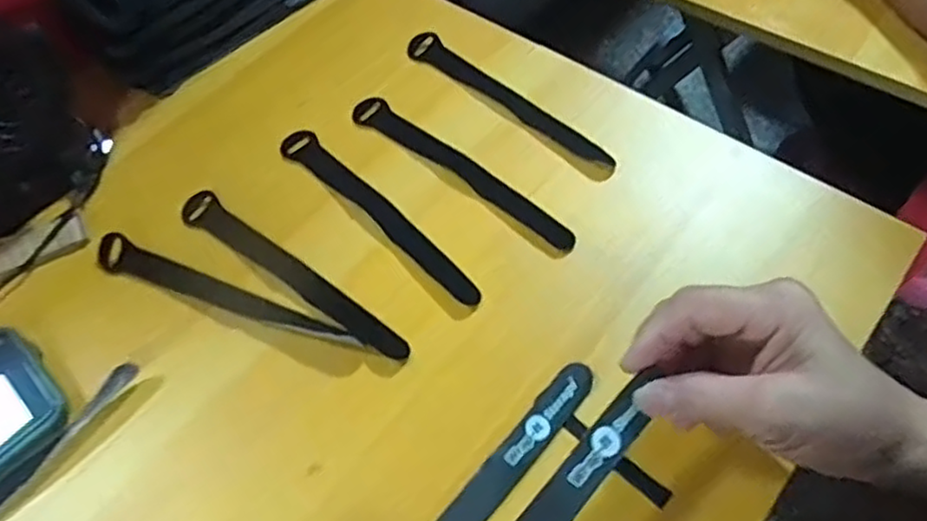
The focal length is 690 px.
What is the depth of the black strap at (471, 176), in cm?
47.0
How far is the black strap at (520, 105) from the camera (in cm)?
50.4
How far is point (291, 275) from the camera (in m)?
0.43
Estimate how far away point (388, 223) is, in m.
0.45
